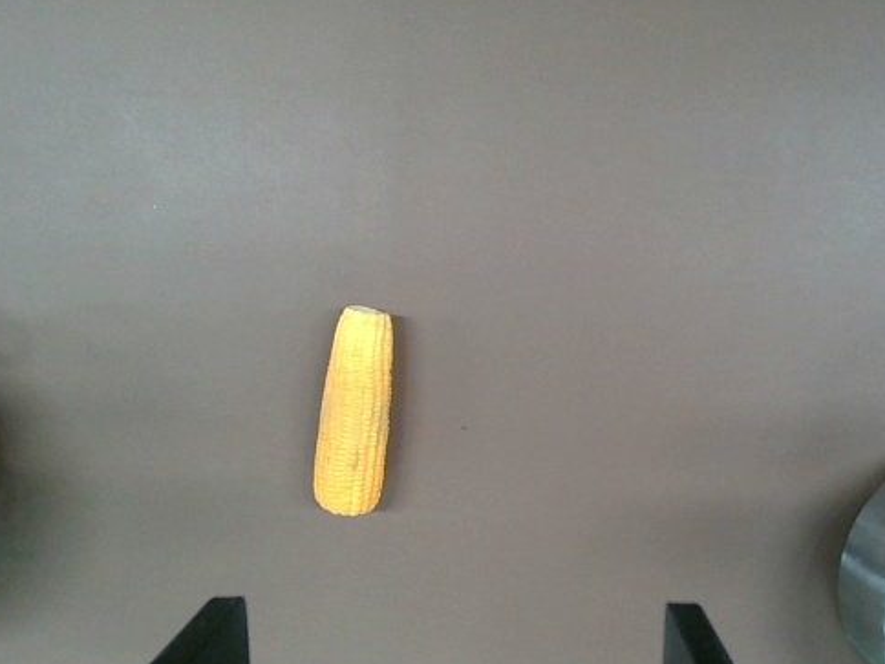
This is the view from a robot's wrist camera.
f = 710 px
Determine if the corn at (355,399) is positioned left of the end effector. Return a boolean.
True
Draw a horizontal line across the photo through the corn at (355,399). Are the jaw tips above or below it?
Below
